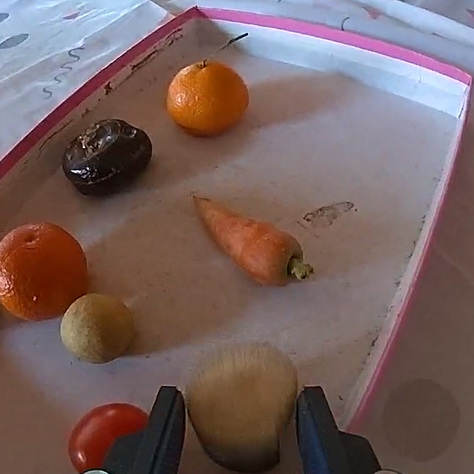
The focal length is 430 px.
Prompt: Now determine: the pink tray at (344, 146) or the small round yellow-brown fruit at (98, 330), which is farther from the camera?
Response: pink tray

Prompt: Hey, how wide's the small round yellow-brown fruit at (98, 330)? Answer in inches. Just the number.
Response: 1.0

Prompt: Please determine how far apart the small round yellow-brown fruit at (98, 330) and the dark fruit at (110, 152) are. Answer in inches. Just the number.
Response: 3.4

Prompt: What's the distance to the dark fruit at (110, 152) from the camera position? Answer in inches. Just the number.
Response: 7.2

